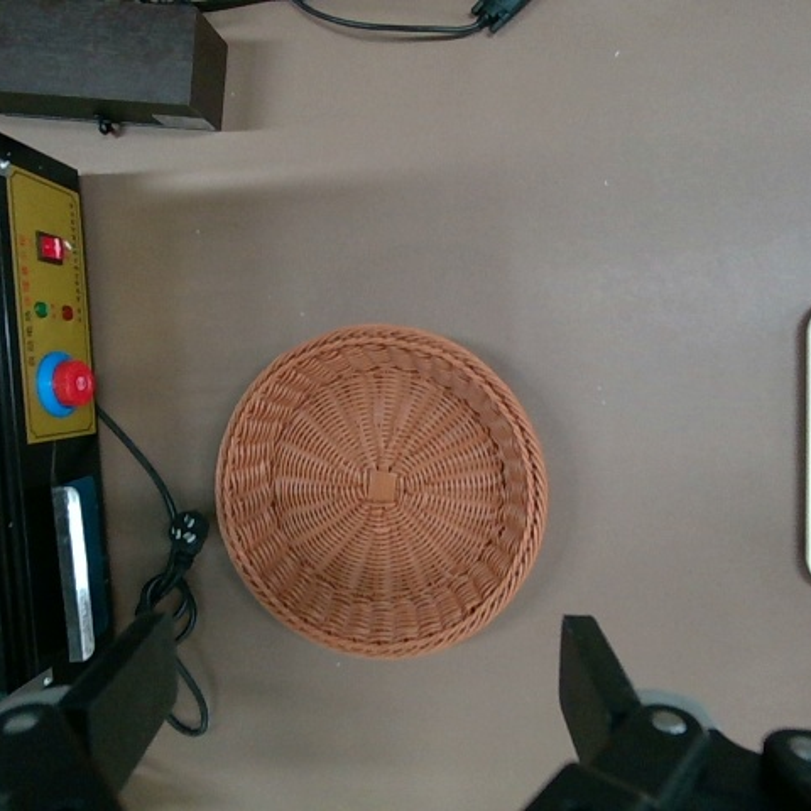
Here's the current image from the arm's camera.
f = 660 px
**Question:** Say how far the tool tip is from the basket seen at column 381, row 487. Use centimeters.
**Answer:** 44.4 cm

